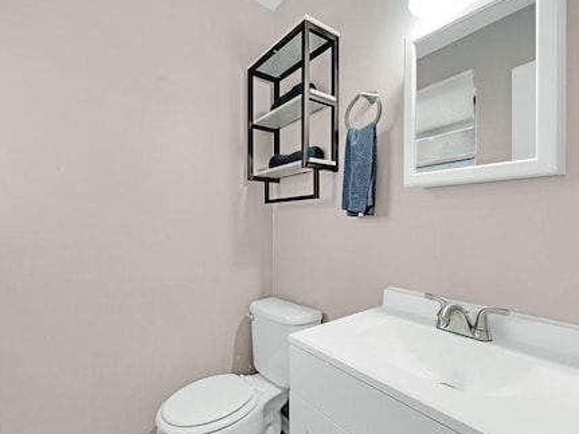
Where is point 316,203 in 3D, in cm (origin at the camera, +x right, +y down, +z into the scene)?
(14, -6, 153)

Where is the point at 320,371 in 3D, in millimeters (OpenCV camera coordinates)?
(86, 418, 826)

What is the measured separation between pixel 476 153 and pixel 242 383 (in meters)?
1.29

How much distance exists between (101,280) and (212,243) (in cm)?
50

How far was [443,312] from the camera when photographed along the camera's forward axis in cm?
93

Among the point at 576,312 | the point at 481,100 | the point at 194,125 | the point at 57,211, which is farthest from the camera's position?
the point at 194,125

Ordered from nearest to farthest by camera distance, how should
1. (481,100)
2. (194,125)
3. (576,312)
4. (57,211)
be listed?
1. (576,312)
2. (481,100)
3. (57,211)
4. (194,125)

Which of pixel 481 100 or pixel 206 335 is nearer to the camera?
pixel 481 100

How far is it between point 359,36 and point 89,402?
1903 millimetres

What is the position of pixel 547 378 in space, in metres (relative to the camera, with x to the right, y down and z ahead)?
(0.57, 0.36, 0.66)

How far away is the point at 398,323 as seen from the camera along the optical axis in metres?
1.01

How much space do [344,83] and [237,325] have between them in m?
1.33

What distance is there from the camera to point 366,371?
2.30ft

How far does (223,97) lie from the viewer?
1.66 m

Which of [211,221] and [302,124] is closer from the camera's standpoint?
[302,124]

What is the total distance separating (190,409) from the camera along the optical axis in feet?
3.92

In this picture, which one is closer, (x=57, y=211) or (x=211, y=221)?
(x=57, y=211)

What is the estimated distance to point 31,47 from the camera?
122cm

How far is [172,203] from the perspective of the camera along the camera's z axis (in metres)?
1.51

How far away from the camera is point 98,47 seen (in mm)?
1355

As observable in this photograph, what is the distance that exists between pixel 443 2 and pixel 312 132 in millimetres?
742

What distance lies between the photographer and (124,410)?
137 cm

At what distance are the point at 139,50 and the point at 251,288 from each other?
4.17 ft
